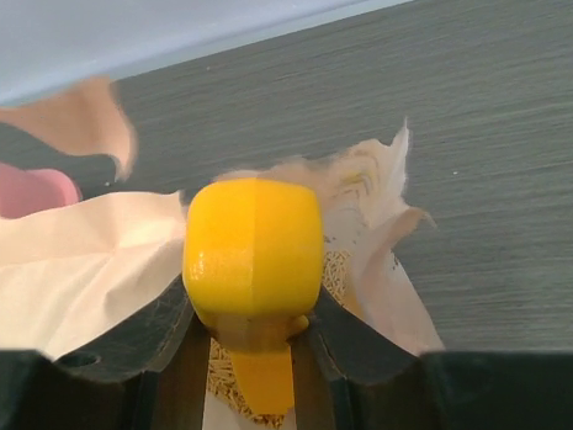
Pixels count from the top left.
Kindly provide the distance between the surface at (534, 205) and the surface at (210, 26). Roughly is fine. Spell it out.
thirty-eight centimetres
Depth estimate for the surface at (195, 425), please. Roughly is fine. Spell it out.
ten centimetres
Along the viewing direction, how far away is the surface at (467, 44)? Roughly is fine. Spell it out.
forty centimetres
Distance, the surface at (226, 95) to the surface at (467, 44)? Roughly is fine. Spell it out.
twenty-two centimetres
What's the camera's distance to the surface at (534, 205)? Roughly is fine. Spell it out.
thirty-three centimetres
